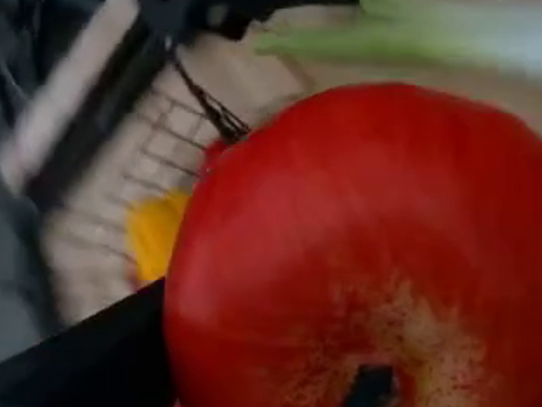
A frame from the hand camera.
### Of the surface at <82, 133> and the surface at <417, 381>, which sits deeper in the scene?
The surface at <82, 133>.

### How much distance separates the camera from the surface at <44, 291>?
Around 682 mm.

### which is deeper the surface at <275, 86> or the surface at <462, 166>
The surface at <275, 86>.

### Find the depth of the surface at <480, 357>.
Around 71 mm.

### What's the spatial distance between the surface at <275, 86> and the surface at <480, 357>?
Around 475 mm.

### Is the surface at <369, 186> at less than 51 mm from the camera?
No.

